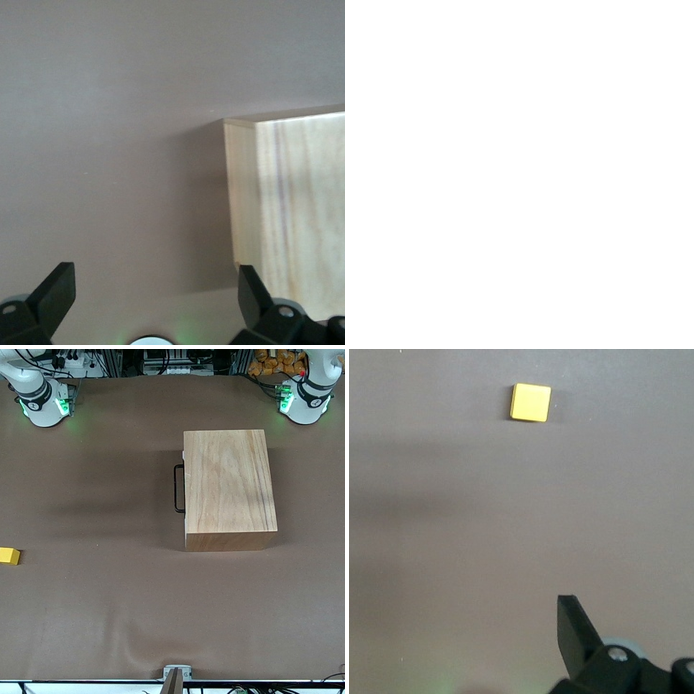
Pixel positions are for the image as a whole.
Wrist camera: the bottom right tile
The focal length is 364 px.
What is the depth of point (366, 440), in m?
0.586
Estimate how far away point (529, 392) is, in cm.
51.9
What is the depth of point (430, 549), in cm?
61.8
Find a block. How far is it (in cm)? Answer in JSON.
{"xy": [531, 401], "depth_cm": 52.1}
